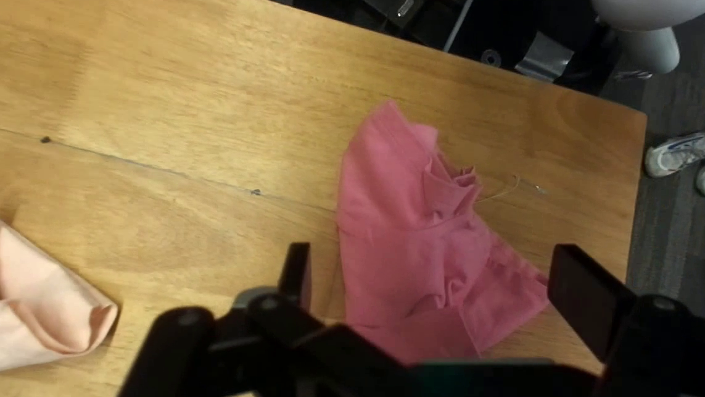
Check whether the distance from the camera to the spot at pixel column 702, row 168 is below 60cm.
no
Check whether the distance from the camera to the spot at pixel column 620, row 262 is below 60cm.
yes
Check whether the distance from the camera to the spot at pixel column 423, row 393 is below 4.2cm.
no
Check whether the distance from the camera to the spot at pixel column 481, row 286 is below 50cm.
yes
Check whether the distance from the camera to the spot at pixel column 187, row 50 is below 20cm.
no
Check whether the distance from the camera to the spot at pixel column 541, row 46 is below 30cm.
no
